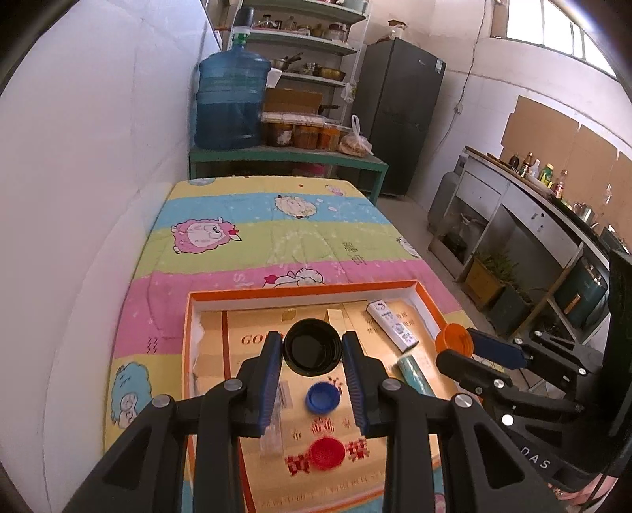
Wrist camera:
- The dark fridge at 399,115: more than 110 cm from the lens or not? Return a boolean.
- true
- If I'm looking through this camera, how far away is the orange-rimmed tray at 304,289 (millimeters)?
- The estimated depth of the orange-rimmed tray at 304,289 from the camera is 278 mm.
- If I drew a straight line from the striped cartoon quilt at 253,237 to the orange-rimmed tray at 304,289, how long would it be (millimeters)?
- The striped cartoon quilt at 253,237 and the orange-rimmed tray at 304,289 sit about 162 mm from each other.
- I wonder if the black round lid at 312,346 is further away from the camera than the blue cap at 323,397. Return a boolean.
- false
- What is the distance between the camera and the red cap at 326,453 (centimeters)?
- The distance between the lens and the red cap at 326,453 is 16.5 cm.
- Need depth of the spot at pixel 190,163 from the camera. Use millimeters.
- Seen from the camera, the spot at pixel 190,163 lies at a depth of 721 mm.
